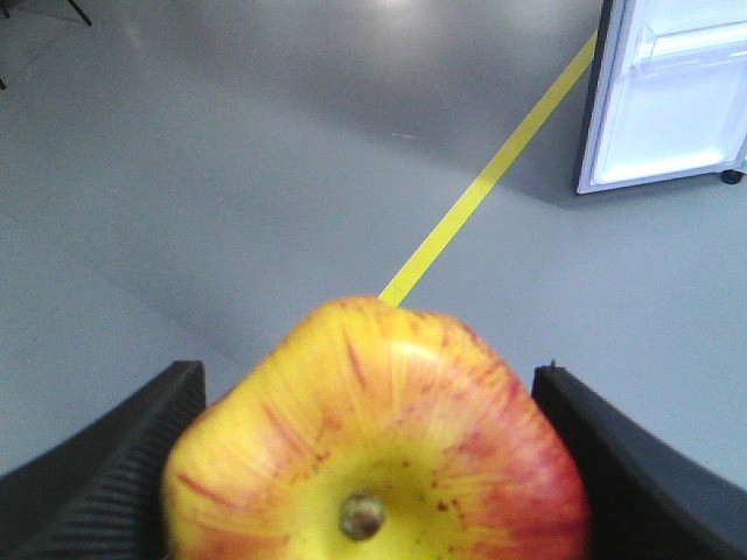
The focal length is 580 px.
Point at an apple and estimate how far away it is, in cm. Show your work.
Location: (382, 438)
Edge pixels: (189, 428), (551, 428)
Size in the image = 551 - 189 = 362 px
Physical size ≈ 6.1 cm
Distance = focal length · physical size / size in the image = 580 · 6.1 / 362 = 9.8 cm
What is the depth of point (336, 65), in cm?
200.6
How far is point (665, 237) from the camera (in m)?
1.336
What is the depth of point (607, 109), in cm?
119.0
